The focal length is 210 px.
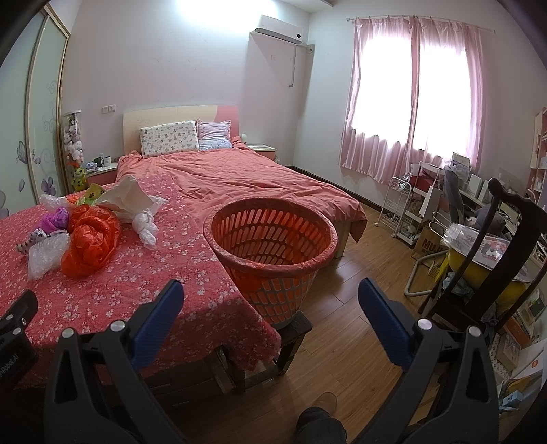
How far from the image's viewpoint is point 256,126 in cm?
287.1

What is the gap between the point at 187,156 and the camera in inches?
77.92

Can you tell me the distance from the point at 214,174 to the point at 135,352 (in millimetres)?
1603

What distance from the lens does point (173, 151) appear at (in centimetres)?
205.2

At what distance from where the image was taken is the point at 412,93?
5.155 ft

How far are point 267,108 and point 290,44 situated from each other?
1227 mm

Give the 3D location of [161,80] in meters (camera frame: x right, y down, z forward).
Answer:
(-1.327, -1.721, 1.821)

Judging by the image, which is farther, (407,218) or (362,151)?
(362,151)

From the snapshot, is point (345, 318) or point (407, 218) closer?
point (345, 318)

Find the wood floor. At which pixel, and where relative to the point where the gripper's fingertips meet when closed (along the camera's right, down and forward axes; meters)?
(342, 341), offset (0.363, 0.583, 0.804)

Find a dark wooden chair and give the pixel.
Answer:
(496, 252)

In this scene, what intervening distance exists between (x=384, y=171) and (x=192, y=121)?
2.33 metres

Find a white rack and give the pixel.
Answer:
(400,204)

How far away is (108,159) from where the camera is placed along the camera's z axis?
177.6 centimetres

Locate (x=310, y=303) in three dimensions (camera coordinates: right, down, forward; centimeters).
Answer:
(22.2, 47.3, 116.2)

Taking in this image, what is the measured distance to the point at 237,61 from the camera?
221.0 cm

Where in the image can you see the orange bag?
[90,245]

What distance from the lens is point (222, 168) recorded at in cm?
168.6

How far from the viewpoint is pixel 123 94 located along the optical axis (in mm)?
1632

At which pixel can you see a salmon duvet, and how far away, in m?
[239, 177], 1.530 m

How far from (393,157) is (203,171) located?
6.625 feet

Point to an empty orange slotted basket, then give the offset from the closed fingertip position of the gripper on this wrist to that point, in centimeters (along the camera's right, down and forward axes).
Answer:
(270, 245), offset (-0.6, 2.8, 48.2)

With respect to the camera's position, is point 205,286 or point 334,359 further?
point 334,359
